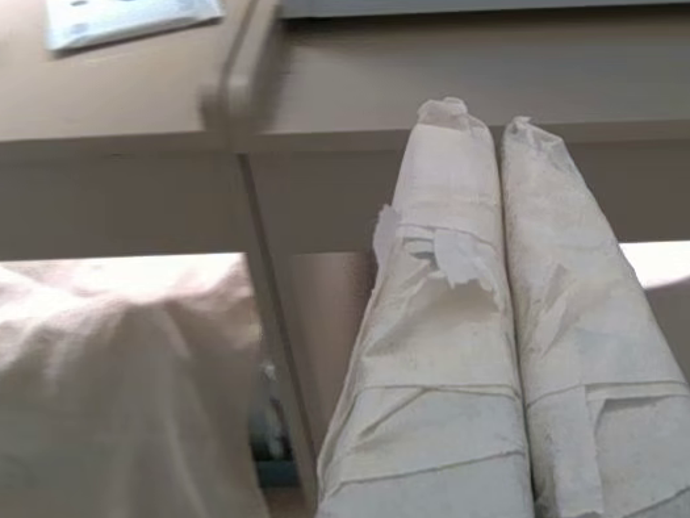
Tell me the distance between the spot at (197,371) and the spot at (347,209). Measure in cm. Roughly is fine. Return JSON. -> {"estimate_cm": 34}
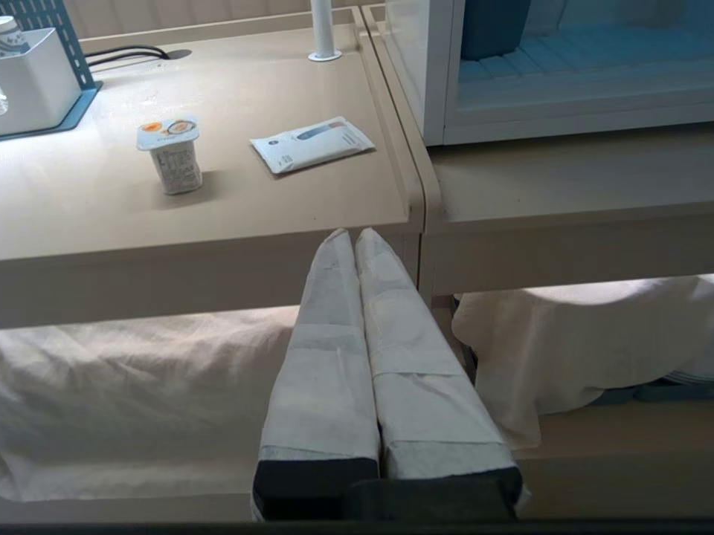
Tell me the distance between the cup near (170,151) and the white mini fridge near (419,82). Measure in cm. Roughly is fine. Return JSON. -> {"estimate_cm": 27}
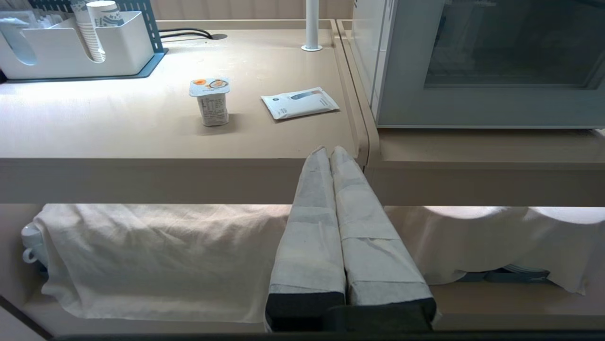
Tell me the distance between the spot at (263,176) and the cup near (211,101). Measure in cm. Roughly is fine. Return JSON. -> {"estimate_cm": 15}
